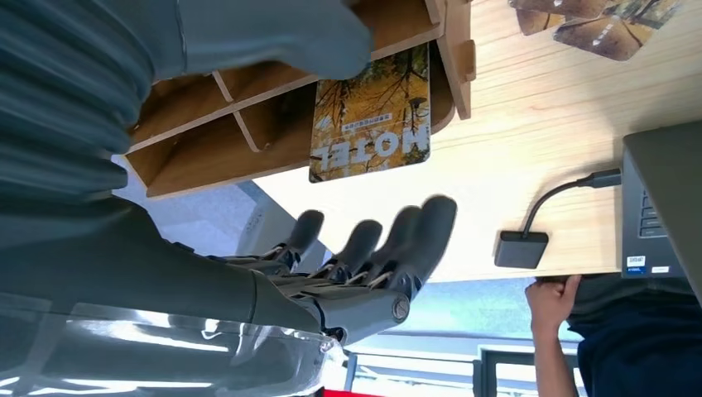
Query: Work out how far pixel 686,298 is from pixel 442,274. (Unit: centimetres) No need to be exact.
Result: 41 cm
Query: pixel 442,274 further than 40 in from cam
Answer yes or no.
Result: no
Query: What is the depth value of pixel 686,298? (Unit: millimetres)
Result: 569 mm
